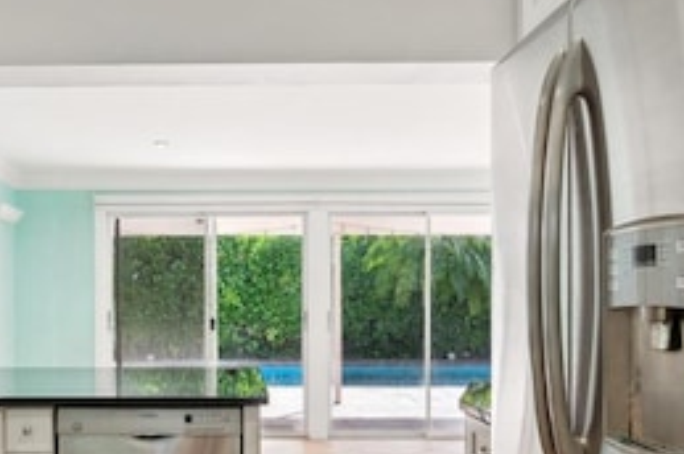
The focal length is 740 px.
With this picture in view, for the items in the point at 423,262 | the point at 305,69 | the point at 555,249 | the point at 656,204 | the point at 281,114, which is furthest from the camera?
the point at 423,262

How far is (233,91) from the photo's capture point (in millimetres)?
4228

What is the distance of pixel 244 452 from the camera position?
7.61ft

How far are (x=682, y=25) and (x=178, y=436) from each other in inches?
69.8

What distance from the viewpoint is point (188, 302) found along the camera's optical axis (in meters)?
6.88

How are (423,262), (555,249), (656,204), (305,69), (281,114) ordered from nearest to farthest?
(656,204) → (555,249) → (305,69) → (281,114) → (423,262)

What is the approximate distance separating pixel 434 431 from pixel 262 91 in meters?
3.91

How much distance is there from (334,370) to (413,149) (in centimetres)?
222

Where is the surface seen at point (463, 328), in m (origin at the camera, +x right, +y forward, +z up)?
(1.06, 7.04, -0.97)

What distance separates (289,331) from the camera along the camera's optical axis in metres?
7.01

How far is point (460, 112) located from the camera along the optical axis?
493cm

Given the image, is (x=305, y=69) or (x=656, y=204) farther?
(x=305, y=69)

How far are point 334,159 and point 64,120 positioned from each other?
7.87ft

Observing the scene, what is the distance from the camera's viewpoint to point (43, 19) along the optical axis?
8.47 ft

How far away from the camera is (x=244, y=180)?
22.4ft

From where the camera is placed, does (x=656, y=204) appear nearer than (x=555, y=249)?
Yes

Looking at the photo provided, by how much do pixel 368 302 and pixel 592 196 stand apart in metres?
5.78

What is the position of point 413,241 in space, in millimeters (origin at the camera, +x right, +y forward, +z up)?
(602, 7118, -167)

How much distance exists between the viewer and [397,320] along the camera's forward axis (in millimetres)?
7034

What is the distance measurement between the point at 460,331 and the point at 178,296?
8.70 feet

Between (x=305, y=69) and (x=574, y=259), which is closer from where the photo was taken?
(x=574, y=259)

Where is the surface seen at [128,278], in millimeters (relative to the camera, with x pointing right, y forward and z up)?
(-2068, 6813, -496)

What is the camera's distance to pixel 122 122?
483cm
